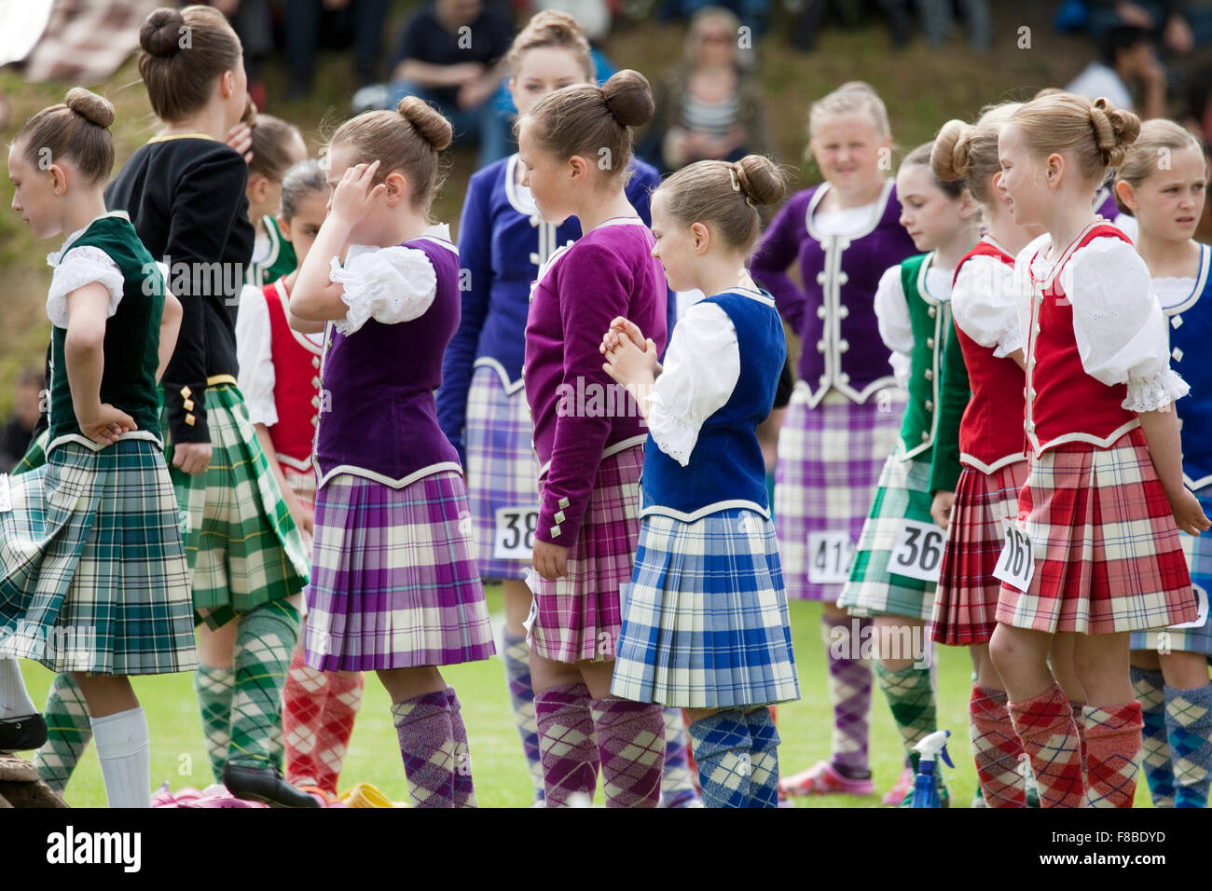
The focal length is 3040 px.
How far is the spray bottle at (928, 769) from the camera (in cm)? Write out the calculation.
Opposite edges: (937, 731), (927, 808)
Physical size ~ 15.2 cm
Size in the image = sqrt((937 - 927)**2 + (808 - 731)**2) = 78 px
Depth = focal length * physical size / size in the image = 3040 * 15.2 / 78 = 592.4 cm
